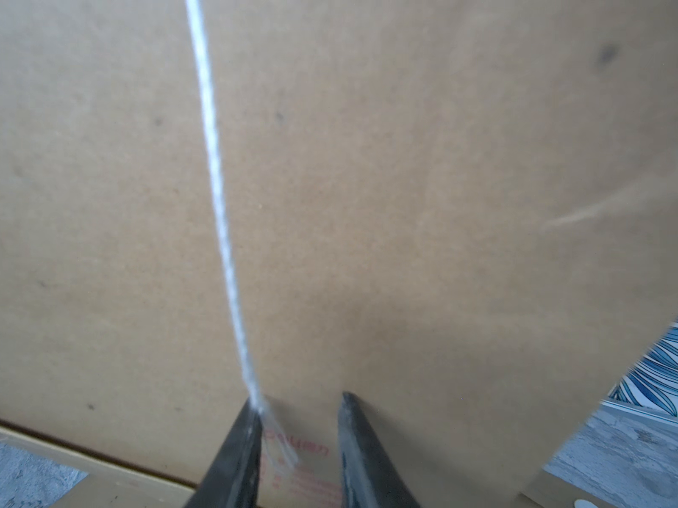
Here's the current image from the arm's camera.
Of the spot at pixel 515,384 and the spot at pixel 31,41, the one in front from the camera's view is the spot at pixel 31,41.
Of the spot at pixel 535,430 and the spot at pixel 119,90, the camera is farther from the spot at pixel 535,430.
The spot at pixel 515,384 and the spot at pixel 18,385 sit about one hundred ninety-four millimetres from each other.
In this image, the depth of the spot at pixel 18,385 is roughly one hundred eleven millimetres.
